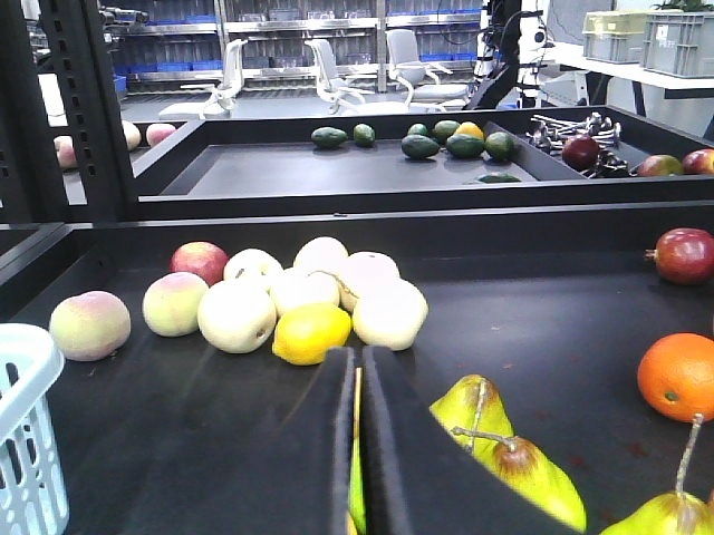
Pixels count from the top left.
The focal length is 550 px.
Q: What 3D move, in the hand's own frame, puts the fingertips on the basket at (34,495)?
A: Left 20.9 cm, down 21.1 cm and forward 18.4 cm.
